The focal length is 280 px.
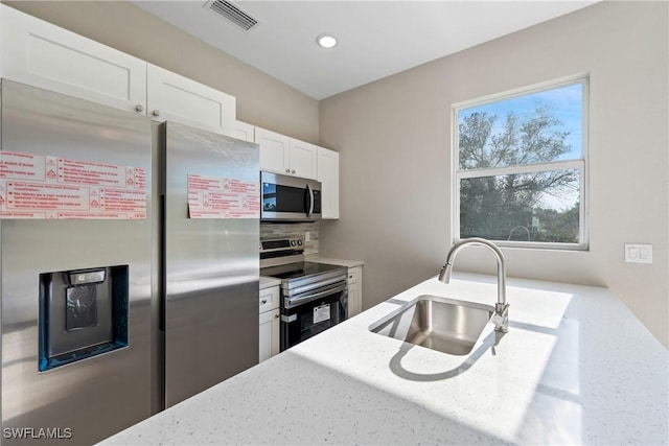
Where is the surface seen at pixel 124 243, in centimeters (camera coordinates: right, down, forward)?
(-90, 9, 121)

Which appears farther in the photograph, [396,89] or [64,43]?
[396,89]

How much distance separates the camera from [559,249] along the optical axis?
1.93m

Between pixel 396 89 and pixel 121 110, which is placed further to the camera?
pixel 396 89

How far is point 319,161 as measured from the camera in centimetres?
284

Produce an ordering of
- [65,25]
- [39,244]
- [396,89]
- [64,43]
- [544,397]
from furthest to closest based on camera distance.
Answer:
1. [396,89]
2. [65,25]
3. [64,43]
4. [39,244]
5. [544,397]

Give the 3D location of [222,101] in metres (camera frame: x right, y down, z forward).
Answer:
(-0.75, -0.81, 1.87)

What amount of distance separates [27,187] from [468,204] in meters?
2.56

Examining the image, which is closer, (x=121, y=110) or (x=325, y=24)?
(x=121, y=110)

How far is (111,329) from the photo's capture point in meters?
1.23

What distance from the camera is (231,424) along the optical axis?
547mm

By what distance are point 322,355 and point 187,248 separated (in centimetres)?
97

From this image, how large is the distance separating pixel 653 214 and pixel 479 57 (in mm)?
1539

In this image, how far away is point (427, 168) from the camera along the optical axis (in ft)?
8.07

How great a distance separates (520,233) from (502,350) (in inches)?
59.7

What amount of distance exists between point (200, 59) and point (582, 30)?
8.70 ft

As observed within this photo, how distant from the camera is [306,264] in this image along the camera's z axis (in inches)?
110

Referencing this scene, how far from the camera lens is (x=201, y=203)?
4.88 ft

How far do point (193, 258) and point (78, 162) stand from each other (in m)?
0.61

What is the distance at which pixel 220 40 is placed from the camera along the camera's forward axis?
2166 millimetres

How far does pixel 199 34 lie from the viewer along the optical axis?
211 cm

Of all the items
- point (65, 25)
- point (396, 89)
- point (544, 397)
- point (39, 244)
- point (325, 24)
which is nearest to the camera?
point (544, 397)

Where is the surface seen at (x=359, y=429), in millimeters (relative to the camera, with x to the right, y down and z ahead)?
(47, 395, 538)
